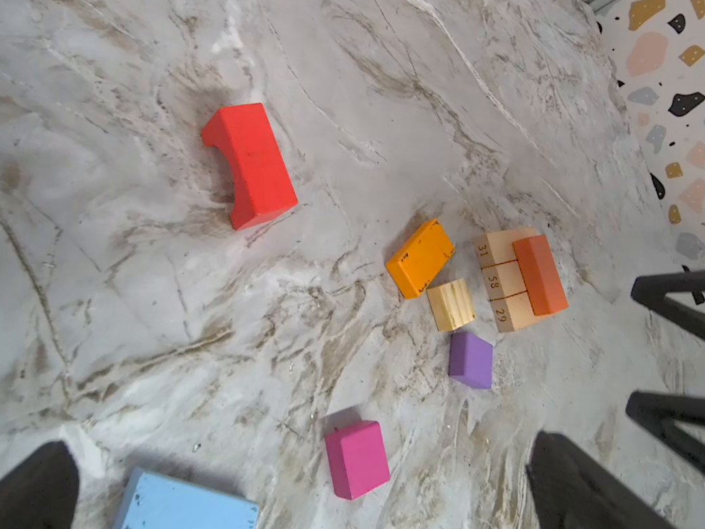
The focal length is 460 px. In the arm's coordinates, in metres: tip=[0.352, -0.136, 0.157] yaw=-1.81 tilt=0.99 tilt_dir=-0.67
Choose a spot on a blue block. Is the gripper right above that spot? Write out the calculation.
Blue block: pixel (183, 523)
Where the gripper would land: (126, 441)
Offset right in the picture: about 0.025 m
Offset up in the picture: about -0.030 m
Picture right, in the arm's axes = (cos(yaw), sin(yaw)) = (cos(-1.81), sin(-1.81)) = (-0.237, -0.972)
Picture up, in the arm's axes = (-sin(yaw), cos(yaw)) = (0.972, -0.237)
Move = offset right * picture right + offset up * picture up = 0.025 * (-0.237, -0.972) + (-0.030) * (0.972, -0.237) = (-0.035, -0.017) m
Target = tip + move = (0.352, -0.136) + (-0.035, -0.017) = (0.317, -0.153) m
Distance to move = sqrt((-0.035)^2 + (-0.017)^2) = 0.039 m
Lined up (within 0.02 m)? 0.039 >= 0.02, so no
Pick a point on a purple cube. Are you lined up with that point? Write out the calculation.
Purple cube: pixel (472, 361)
Where the gripper would land: (126, 441)
Offset right in the picture: about 0.227 m
Offset up in the picture: about 0.041 m
Picture right, in the arm's axes = (cos(yaw), sin(yaw)) = (cos(-1.81), sin(-1.81)) = (-0.237, -0.972)
Picture up, in the arm's axes = (-sin(yaw), cos(yaw)) = (0.972, -0.237)
Move = offset right * picture right + offset up * picture up = 0.227 * (-0.237, -0.972) + 0.041 * (0.972, -0.237) = (-0.014, -0.230) m
Target = tip + move = (0.352, -0.136) + (-0.014, -0.230) = (0.338, -0.366) m
Distance to move = sqrt((-0.014)^2 + (-0.230)^2) = 0.230 m
Lined up (within 0.02 m)? 0.230 >= 0.02, so no
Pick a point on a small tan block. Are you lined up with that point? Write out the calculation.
Small tan block: pixel (451, 305)
Where the gripper would land: (126, 441)
Offset right in the picture: about 0.212 m
Offset up in the picture: about 0.076 m
Picture right, in the arm's axes = (cos(yaw), sin(yaw)) = (cos(-1.81), sin(-1.81)) = (-0.237, -0.972)
Picture up, in the arm's axes = (-sin(yaw), cos(yaw)) = (0.972, -0.237)
Move = offset right * picture right + offset up * picture up = 0.212 * (-0.237, -0.972) + 0.076 * (0.972, -0.237) = (0.024, -0.224) m
Target = tip + move = (0.352, -0.136) + (0.024, -0.224) = (0.376, -0.360) m
Distance to move = sqrt(0.024^2 + (-0.224)^2) = 0.225 m
Lined up (within 0.02 m)? 0.225 >= 0.02, so no
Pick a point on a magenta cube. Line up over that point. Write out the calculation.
Magenta cube: pixel (357, 458)
Where the gripper would land: (126, 441)
Offset right in the picture: about 0.121 m
Offset up in the picture: about -0.012 m
Picture right, in the arm's axes = (cos(yaw), sin(yaw)) = (cos(-1.81), sin(-1.81)) = (-0.237, -0.972)
Picture up, in the arm's axes = (-sin(yaw), cos(yaw)) = (0.972, -0.237)
Move = offset right * picture right + offset up * picture up = 0.121 * (-0.237, -0.972) + (-0.012) * (0.972, -0.237) = (-0.040, -0.115) m
Target = tip + move = (0.352, -0.136) + (-0.040, -0.115) = (0.312, -0.251) m
Distance to move = sqrt((-0.040)^2 + (-0.115)^2) = 0.122 m
Lined up already (within 0.02 m)? 0.122 >= 0.02, so no
